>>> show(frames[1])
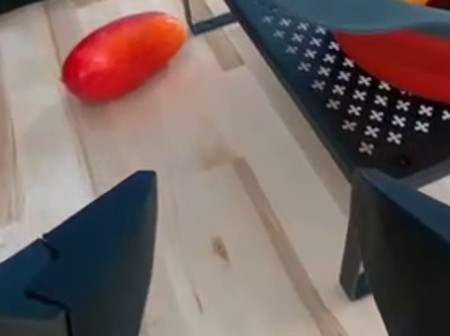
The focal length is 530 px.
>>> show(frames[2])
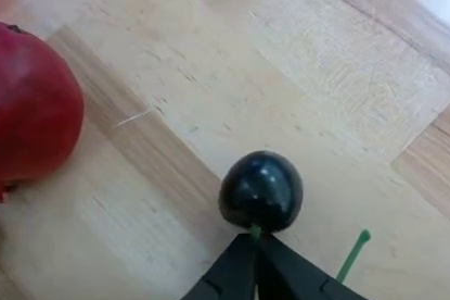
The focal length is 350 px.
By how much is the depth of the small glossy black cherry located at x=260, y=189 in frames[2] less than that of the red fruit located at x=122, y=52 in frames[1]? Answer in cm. 36.1 cm.
